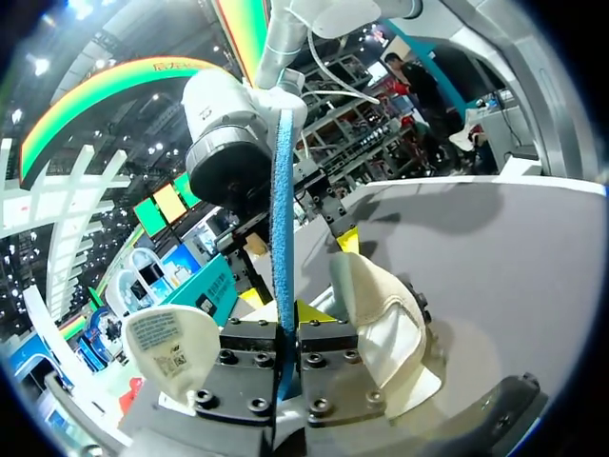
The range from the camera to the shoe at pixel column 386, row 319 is 0.085 m.
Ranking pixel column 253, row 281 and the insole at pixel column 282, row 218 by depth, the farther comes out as pixel column 253, row 281.
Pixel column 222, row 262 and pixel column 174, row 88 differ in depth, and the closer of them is pixel column 222, row 262.
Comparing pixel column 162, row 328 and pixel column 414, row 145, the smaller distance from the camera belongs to pixel column 162, row 328.
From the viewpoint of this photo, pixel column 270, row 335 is 0.074 m away.
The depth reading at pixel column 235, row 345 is 0.070 m.
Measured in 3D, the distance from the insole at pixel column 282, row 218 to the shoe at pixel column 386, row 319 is 0.070 m.
